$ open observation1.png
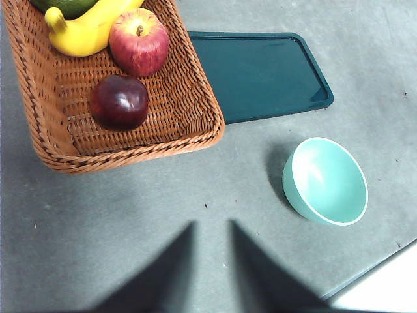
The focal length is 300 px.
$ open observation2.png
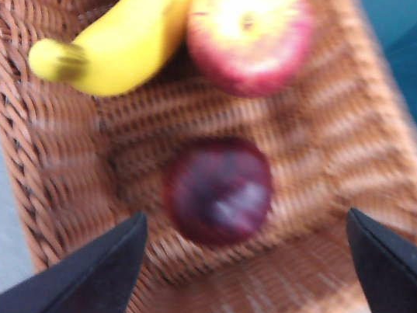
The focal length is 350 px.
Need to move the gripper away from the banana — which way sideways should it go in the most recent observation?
right
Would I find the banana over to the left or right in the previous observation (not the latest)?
left
